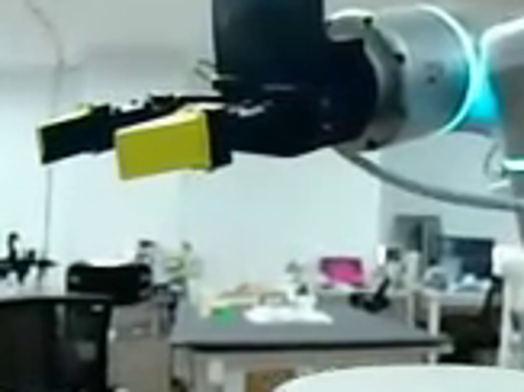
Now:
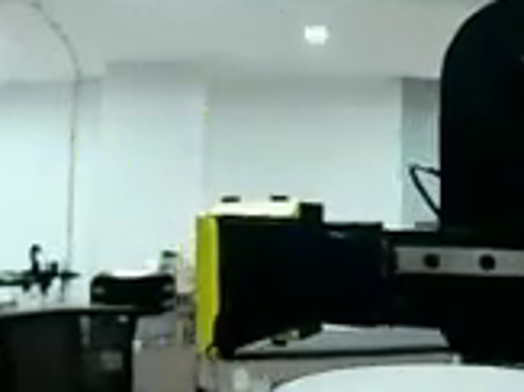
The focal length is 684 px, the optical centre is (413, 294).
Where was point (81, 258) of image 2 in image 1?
[58, 246]
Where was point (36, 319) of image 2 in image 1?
[12, 307]
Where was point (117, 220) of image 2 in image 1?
[95, 208]
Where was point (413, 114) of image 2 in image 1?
hidden
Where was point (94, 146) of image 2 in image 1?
hidden
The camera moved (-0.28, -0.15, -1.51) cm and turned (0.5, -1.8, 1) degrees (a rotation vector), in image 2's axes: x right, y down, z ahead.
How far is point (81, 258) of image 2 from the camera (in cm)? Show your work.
Match in image 1: (58, 246)
Lens distortion: too large to triangulate
Depth by eye ≈ 365.2 cm
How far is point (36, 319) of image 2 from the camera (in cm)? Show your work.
Match in image 1: (12, 307)
Lens distortion: too large to triangulate
Depth by eye ≈ 155.0 cm
